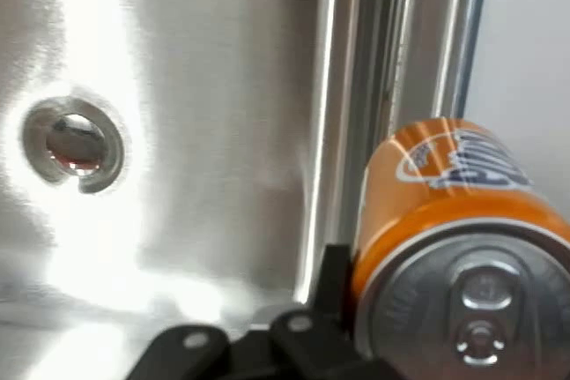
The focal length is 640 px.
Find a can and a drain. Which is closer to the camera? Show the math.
Can: at (476, 282), depth ~ 13.7 cm
Drain: at (73, 141), depth ~ 43.9 cm
Depths: 13.7 < 43.9
Closer: can
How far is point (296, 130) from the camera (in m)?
0.399
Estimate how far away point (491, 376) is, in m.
0.143
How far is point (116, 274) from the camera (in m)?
0.466
